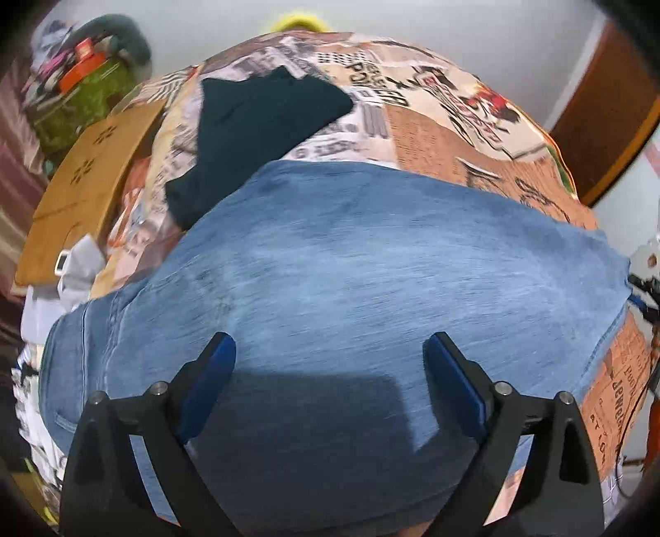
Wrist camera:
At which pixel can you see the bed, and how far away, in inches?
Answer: x=453, y=124, 12.6 in
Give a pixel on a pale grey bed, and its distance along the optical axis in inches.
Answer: Not found.
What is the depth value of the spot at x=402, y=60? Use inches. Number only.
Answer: 17.9
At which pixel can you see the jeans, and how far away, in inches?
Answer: x=350, y=264, 5.8 in
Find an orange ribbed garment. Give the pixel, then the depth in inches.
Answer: Not in view.
